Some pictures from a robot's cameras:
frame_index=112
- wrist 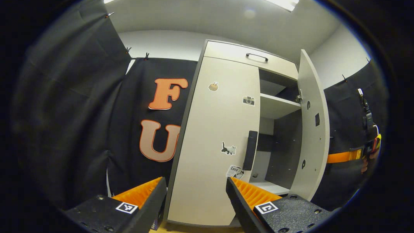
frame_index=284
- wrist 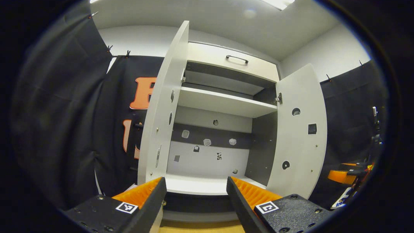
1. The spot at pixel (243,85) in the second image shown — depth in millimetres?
About 690 mm
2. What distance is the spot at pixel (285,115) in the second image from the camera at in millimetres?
About 468 mm
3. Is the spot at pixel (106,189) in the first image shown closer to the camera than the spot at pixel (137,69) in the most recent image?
Yes
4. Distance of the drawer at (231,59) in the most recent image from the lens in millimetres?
About 546 mm
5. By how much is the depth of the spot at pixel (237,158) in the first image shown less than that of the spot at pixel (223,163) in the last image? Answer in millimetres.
360 mm
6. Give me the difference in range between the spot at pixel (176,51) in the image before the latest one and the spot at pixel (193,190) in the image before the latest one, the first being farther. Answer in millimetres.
About 1291 mm
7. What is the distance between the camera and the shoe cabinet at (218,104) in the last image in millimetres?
About 597 mm
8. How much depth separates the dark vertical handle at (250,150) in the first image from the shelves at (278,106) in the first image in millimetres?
About 166 mm
